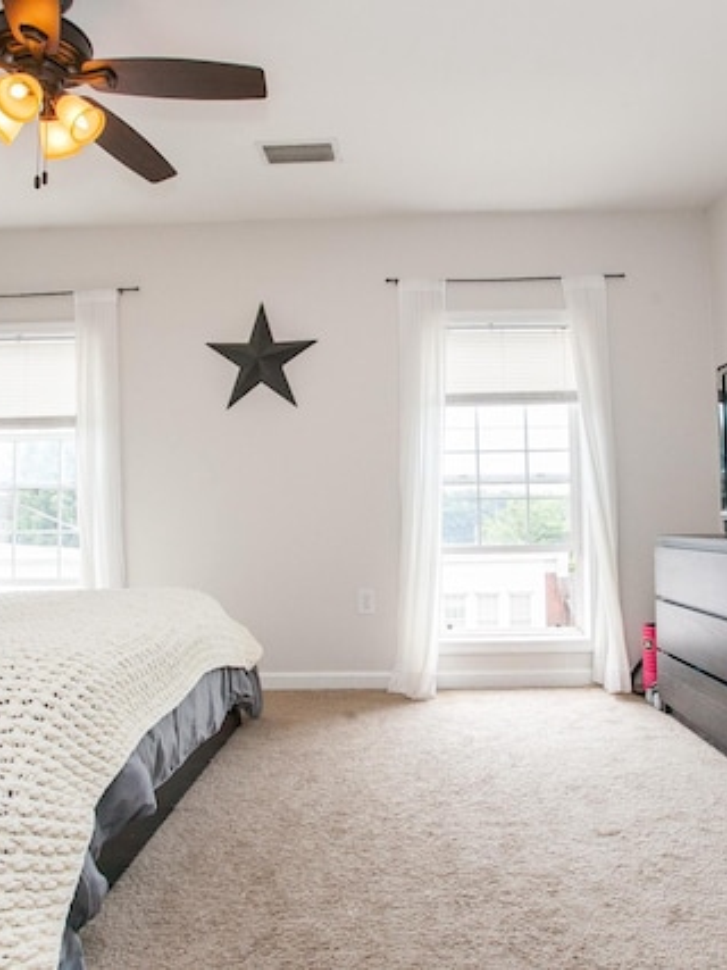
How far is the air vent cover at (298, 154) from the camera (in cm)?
305.3
